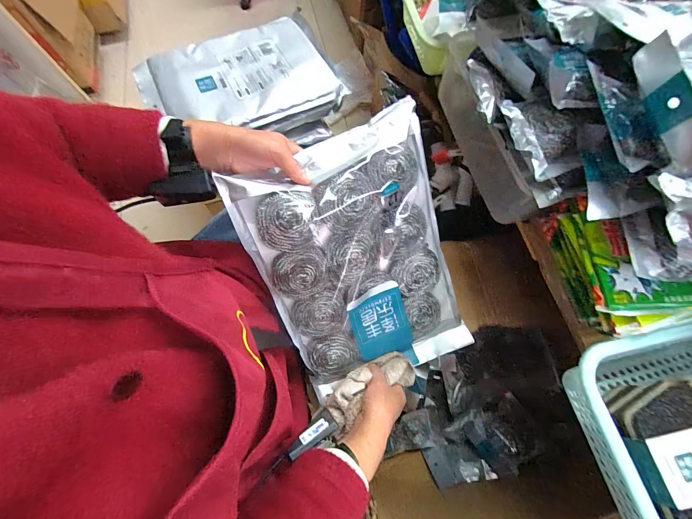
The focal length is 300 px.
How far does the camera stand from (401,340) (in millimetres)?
504

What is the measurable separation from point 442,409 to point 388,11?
110.9 cm

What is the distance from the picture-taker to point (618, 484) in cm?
33.2

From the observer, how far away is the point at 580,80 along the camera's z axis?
0.34m

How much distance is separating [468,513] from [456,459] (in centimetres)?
9.6

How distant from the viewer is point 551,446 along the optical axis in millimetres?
643

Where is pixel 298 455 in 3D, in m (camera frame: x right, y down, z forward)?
(-0.056, 0.234, 0.361)

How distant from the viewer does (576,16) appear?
13.63 inches

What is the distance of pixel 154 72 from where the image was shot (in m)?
0.66

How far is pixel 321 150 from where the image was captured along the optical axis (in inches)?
15.70

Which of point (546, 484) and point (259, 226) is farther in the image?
point (546, 484)

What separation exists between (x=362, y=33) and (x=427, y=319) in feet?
3.74

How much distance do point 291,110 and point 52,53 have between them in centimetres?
99.1

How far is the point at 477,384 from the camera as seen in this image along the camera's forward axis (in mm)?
748

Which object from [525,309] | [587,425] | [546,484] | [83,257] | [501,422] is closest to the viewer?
[83,257]

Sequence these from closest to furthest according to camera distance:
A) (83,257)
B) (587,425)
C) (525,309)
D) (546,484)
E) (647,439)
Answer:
1. (83,257)
2. (647,439)
3. (587,425)
4. (525,309)
5. (546,484)

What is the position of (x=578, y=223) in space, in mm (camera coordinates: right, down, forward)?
(280, -43, 366)

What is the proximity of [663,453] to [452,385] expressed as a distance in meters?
0.48

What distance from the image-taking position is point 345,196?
0.39m

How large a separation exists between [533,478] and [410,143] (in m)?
0.71

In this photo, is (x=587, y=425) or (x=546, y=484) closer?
(x=587, y=425)

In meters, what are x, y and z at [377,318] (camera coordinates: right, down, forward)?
(0.050, 0.093, 0.480)
